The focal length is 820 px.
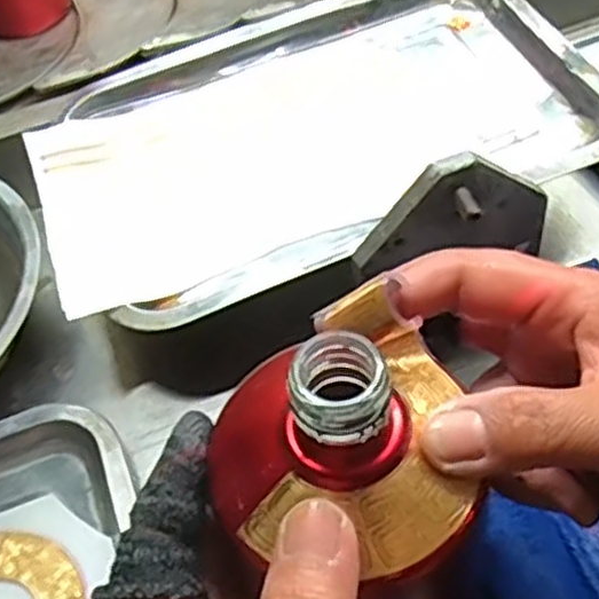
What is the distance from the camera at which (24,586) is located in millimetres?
384

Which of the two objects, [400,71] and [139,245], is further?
[400,71]

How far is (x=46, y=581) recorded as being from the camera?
0.38 metres

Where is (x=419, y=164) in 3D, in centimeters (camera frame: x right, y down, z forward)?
(7.0, -7.8, 47.4)

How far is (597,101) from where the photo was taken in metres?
0.46

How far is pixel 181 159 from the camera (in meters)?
0.50

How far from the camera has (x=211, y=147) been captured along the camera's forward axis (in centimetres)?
50.9

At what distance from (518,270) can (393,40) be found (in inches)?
13.18

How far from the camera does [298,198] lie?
472 mm

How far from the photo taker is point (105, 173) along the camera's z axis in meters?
0.48

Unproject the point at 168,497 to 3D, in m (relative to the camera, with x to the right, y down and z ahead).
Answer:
(-0.036, 0.055, 0.228)

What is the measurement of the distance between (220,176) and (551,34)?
0.22 metres

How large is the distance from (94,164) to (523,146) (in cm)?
24.9

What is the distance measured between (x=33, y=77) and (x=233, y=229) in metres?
0.22

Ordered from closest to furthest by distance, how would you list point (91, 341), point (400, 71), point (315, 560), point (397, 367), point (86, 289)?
1. point (315, 560)
2. point (397, 367)
3. point (86, 289)
4. point (91, 341)
5. point (400, 71)

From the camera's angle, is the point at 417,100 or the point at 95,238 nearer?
the point at 95,238

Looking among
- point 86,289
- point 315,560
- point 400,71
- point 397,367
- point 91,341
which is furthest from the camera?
point 400,71

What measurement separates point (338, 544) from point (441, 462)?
35 mm

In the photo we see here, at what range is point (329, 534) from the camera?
0.660 feet

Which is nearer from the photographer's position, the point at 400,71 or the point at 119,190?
the point at 119,190

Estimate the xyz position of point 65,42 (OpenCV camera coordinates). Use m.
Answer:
(-0.168, -0.185, 0.598)

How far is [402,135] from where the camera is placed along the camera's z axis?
49.9 centimetres

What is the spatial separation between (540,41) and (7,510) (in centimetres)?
40.2
